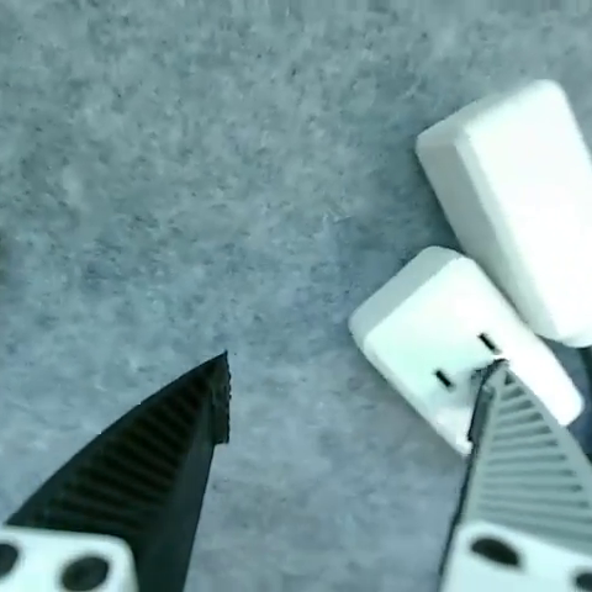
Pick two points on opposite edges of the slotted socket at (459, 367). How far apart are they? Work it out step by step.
True size ≈ 3.1 cm
Edge pixels: (412, 408), (518, 317)
Size in pixels = √((518 − 412)² + (408 − 317)²) = 140 px
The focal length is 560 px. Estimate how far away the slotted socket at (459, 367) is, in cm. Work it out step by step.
Distance = focal length × true size / size in pixels = 560 × 3.1 / 140 = 12.4 cm
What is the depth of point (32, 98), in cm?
12.8
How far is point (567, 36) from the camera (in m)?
0.123
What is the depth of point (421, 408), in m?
0.130
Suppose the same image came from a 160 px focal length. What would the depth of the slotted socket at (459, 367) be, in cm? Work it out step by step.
Distance = focal length × true size / size in pixels = 160 × 3.1 / 140 = 3.5 cm
